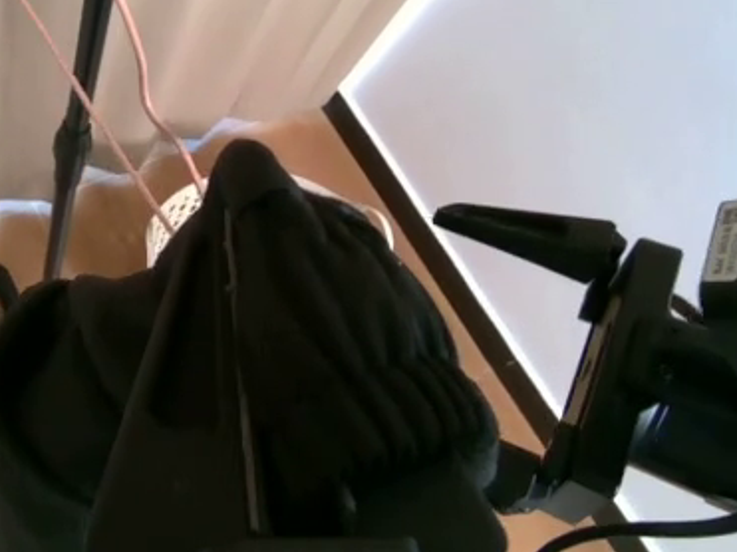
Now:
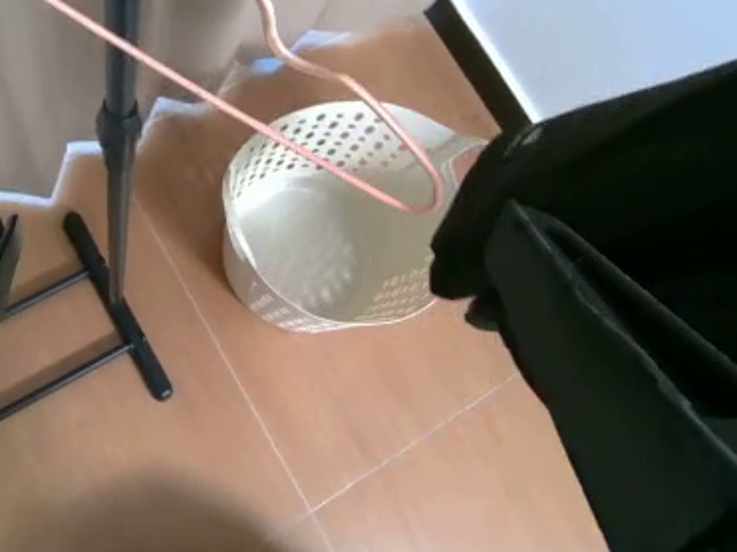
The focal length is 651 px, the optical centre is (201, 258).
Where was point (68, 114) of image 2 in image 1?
[0, 173]
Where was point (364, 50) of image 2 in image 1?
[270, 138]
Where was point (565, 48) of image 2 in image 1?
[437, 141]
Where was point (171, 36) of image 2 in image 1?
[103, 109]
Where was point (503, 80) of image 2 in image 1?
[389, 167]
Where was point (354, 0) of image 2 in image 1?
[262, 92]
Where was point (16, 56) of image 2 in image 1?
out of view
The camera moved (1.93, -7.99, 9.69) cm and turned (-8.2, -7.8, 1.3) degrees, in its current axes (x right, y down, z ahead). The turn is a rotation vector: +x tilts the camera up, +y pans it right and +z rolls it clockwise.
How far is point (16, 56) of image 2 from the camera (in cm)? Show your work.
Same point in image 1: out of view, so can't triangulate
Estimated depth ≈ 86.7 cm
